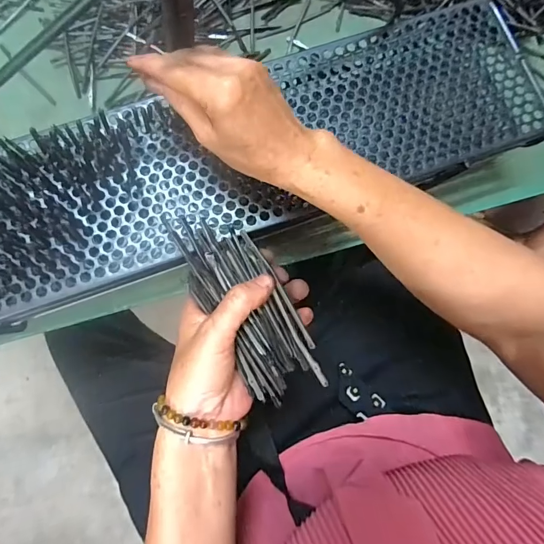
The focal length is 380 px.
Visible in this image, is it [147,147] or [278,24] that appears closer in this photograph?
[147,147]

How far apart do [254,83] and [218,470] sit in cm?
25.9

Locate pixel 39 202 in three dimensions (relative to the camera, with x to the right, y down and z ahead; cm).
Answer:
(-18.9, -5.7, 28.1)

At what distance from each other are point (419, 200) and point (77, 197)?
26.2 cm

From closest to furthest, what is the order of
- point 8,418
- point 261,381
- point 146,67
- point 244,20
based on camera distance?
point 146,67 → point 261,381 → point 244,20 → point 8,418

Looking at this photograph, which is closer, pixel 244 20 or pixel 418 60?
pixel 418 60

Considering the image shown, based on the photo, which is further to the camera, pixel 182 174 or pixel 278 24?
pixel 278 24

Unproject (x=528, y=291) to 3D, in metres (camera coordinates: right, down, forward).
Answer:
(0.162, 0.008, 0.278)

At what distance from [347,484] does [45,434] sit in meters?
0.88

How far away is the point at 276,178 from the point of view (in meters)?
0.27

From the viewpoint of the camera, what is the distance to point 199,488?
27.3cm

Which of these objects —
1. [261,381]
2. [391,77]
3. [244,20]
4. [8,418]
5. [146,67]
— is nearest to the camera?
[146,67]

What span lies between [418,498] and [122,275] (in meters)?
0.25

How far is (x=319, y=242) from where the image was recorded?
40.6 cm

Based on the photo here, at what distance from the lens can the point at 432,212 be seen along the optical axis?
28.1 cm

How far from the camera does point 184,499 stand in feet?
0.89

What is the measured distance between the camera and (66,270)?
286 millimetres

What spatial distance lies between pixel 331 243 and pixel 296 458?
0.689 feet

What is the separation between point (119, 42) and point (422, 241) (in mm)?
368

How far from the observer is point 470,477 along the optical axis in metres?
0.29

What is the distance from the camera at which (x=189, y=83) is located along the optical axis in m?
0.22

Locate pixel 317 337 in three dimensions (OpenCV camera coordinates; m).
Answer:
(0.047, 0.067, 0.457)

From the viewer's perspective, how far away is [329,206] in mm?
272
